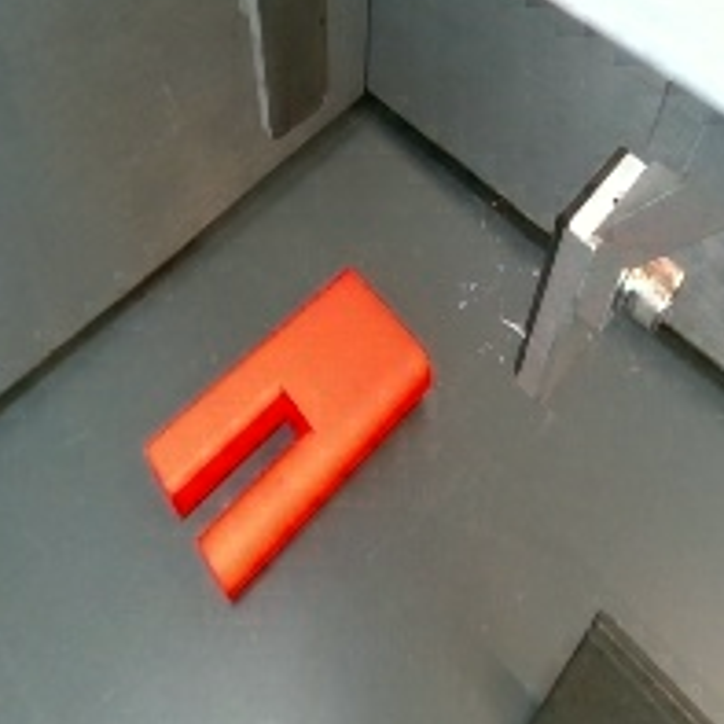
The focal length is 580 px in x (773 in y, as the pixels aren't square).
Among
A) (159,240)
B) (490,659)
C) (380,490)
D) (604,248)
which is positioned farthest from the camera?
(159,240)

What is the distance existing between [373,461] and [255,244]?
0.10 meters

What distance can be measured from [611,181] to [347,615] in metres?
0.14

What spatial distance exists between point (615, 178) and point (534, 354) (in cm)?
3.4

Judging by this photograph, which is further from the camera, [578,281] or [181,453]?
[181,453]

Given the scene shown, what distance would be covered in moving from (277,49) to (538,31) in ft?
0.56

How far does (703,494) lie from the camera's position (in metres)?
0.23

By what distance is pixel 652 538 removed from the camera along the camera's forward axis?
22.1 cm

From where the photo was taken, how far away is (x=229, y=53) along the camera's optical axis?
27.3cm

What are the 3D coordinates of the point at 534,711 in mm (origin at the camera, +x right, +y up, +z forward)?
(58, -87, 194)

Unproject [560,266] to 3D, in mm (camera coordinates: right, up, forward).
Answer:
(40, 14, 114)

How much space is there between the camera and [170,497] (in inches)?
8.09

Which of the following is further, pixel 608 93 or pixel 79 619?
pixel 608 93

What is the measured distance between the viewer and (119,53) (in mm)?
246

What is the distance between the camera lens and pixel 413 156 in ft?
1.02

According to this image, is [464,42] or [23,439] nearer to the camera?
[23,439]

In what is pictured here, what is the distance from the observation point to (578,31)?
26.8 centimetres

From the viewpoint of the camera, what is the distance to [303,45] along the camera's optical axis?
0.16 meters

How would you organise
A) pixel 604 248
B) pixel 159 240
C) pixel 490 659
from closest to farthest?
pixel 604 248 < pixel 490 659 < pixel 159 240

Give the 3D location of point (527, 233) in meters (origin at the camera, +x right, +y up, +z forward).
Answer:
(0.083, 0.049, 0.288)

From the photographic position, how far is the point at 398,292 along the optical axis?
27.0cm

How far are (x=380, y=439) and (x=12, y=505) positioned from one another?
141 mm

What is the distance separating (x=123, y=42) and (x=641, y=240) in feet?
0.75
